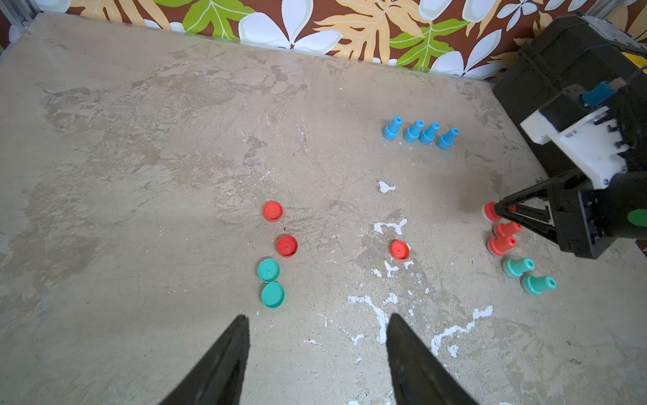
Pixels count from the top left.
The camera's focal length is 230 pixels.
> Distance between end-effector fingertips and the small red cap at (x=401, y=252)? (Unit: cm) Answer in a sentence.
The distance from the fingertips to the small red cap at (x=401, y=252) is 26.1 cm.
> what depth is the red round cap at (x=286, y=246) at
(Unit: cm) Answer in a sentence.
In this image, the depth of the red round cap at (x=286, y=246) is roughly 29.1 cm.
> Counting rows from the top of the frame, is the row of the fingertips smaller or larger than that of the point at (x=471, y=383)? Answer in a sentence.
The row number is smaller for the fingertips.
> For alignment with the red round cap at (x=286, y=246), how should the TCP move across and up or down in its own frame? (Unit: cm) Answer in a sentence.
In the tool frame, pointing the fingers straight at the red round cap at (x=286, y=246) calls for a shift of 4.4 cm to the left and 9.5 cm down.
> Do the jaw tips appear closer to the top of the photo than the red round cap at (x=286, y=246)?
No.
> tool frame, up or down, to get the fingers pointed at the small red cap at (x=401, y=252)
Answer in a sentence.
In the end effector's frame, pointing straight at the small red cap at (x=401, y=252) requires the gripper to move down.
